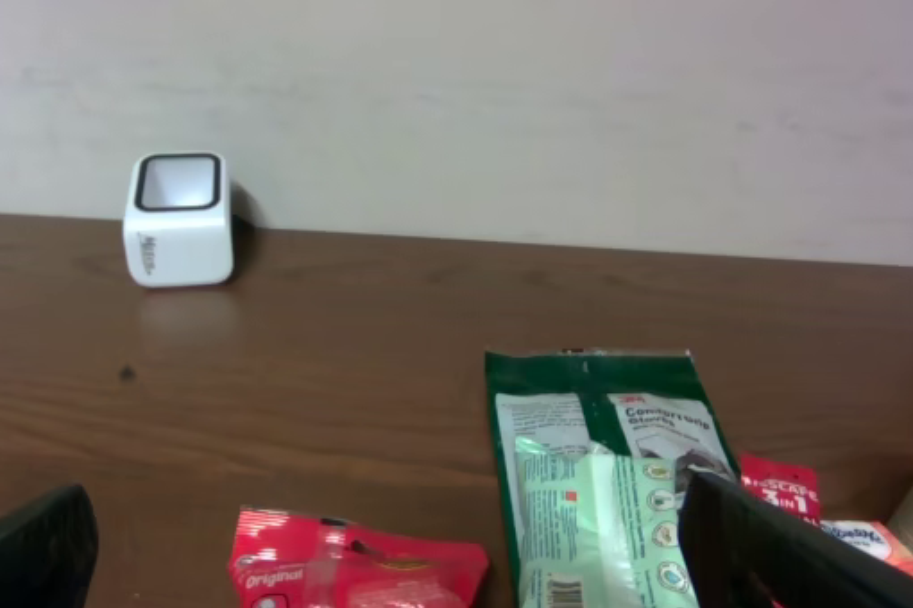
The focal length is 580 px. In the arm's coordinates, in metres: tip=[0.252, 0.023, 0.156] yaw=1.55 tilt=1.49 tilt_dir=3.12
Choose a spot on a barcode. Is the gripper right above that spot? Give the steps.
Barcode: at (564, 591)
Going straight down, the gripper lands: below the image
Offset right in the image ≈ 0.076 m
Offset up in the image ≈ 0.086 m
Image right, in the arm's axes = (cos(yaw), sin(yaw)) = (cos(1.55), sin(1.55)) = (0.021, 1.000)
Image up, in the arm's axes = (-sin(yaw), cos(yaw)) = (-1.000, 0.021)
Move = offset right · image right + offset up · image up = 0.076 · (0.021, 1.000) + 0.086 · (-1.000, 0.021) = (-0.084, 0.078) m
New position = tip + move = (0.252, 0.023) + (-0.084, 0.078) = (0.168, 0.101) m
Distance to move = √((-0.084)² + 0.078²) = 0.115 m
Lined up (within 0.02 m)? 0.115 ≥ 0.02, so no
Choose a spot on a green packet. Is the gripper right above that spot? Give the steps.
Green packet: at (616, 399)
Going straight down, the gripper lands: below the image
Offset right in the image ≈ 0.146 m
Offset up in the image ≈ 0.222 m
Image right, in the arm's axes = (cos(yaw), sin(yaw)) = (cos(1.55), sin(1.55)) = (0.021, 1.000)
Image up, in the arm's axes = (-sin(yaw), cos(yaw)) = (-1.000, 0.021)
Move = offset right · image right + offset up · image up = 0.146 · (0.021, 1.000) + 0.222 · (-1.000, 0.021) = (-0.219, 0.151) m
New position = tip + move = (0.252, 0.023) + (-0.219, 0.151) = (0.033, 0.174) m
Distance to move = √((-0.219)² + 0.151²) = 0.266 m
Lined up (within 0.02 m)? 0.266 ≥ 0.02, so no
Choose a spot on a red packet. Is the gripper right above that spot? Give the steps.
Red packet: at (783, 483)
Going straight down, the gripper lands: below the image
Offset right in the image ≈ 0.193 m
Offset up in the image ≈ 0.136 m
Image right, in the arm's axes = (cos(yaw), sin(yaw)) = (cos(1.55), sin(1.55)) = (0.021, 1.000)
Image up, in the arm's axes = (-sin(yaw), cos(yaw)) = (-1.000, 0.021)
Move = offset right · image right + offset up · image up = 0.193 · (0.021, 1.000) + 0.136 · (-1.000, 0.021) = (-0.132, 0.196) m
New position = tip + move = (0.252, 0.023) + (-0.132, 0.196) = (0.120, 0.219) m
Distance to move = √((-0.132)² + 0.196²) = 0.236 m
Lined up (within 0.02 m)? 0.236 ≥ 0.02, so no
